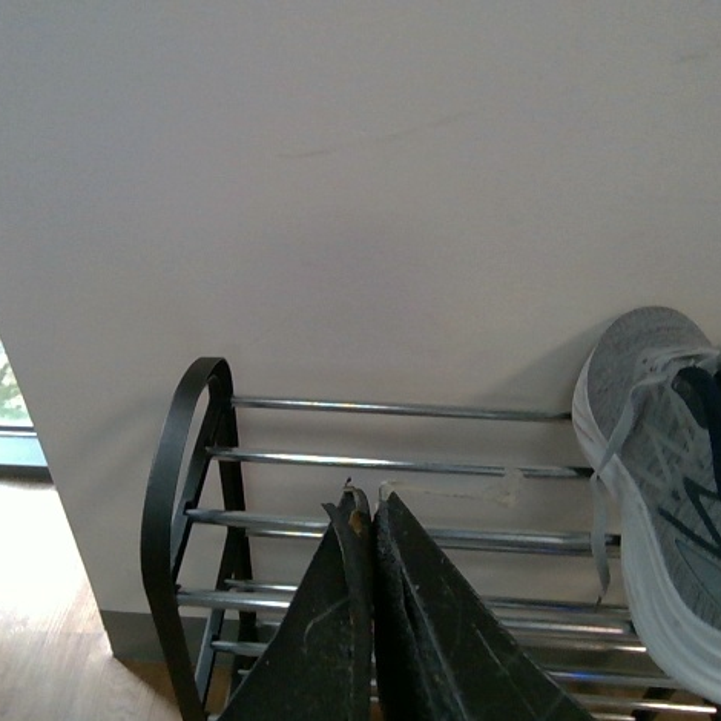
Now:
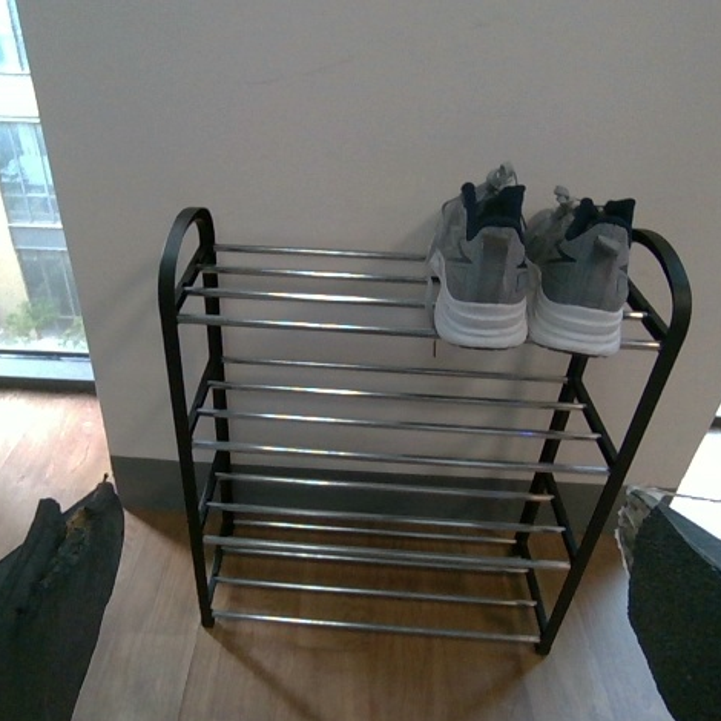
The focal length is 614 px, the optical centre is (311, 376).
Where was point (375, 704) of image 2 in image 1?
out of view
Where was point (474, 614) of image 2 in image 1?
hidden
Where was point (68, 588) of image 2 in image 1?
on the gripper
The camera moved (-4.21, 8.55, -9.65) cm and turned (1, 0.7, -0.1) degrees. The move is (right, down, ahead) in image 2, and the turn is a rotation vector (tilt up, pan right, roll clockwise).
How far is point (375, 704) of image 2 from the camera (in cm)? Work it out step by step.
In image 1: out of view, so can't triangulate
Estimated depth ≈ 74.8 cm
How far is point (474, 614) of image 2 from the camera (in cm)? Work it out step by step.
In image 1: hidden, so can't triangulate
Estimated depth ≈ 84.2 cm
